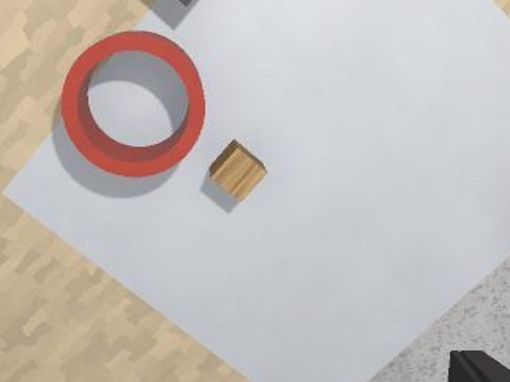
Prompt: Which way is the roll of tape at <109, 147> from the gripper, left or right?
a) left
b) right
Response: a

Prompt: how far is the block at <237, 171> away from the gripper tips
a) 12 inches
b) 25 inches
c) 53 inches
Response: a

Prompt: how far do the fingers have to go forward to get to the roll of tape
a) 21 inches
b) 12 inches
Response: b

